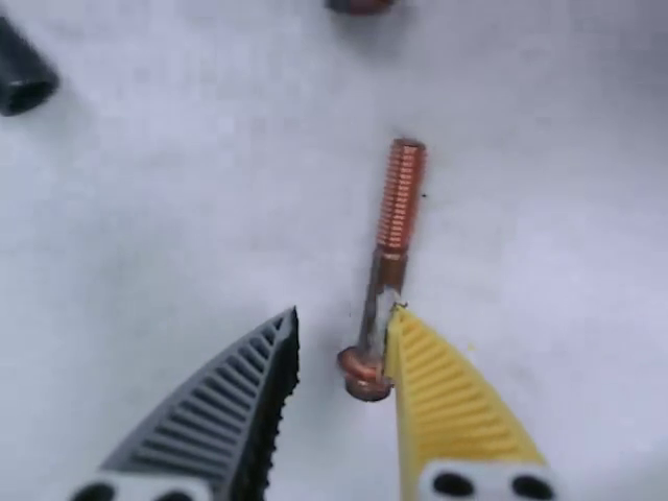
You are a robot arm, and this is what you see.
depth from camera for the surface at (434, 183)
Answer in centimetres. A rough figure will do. 12 cm
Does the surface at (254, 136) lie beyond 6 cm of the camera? Yes
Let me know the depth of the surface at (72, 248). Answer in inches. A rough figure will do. 5 in
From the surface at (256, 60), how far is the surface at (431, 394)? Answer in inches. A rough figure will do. 3 in
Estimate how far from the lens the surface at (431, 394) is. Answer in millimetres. 97 mm
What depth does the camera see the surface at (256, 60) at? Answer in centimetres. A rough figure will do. 11 cm
